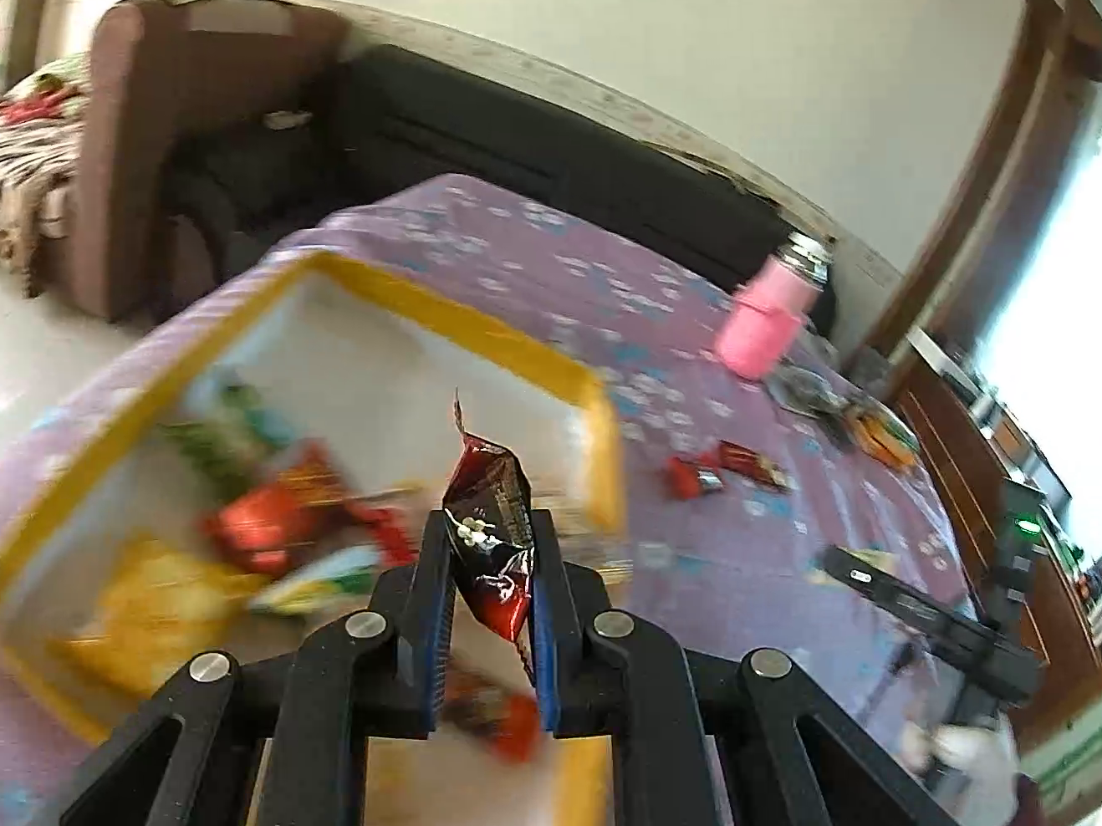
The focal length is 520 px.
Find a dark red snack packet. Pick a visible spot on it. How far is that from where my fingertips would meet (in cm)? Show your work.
Where the fingertips would meet: pixel (486, 527), depth ~ 13.1 cm
Dark red snack packet: pixel (487, 502), depth ~ 11.6 cm
Ahead = object depth - fingertip depth = 11.6 - 13.1 = -1.5 cm
Right of the fingertips ~ 0.0 cm
Down from the fingertips ~ -1.0 cm
Distance = sqrt(ahead**2 + right**2 + down**2) = sqrt((-1.5)**2 + 0.0**2 + (-1.0)**2) = 1.8 cm
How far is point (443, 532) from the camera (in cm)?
11.1
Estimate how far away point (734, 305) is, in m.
0.746
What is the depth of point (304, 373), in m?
0.302
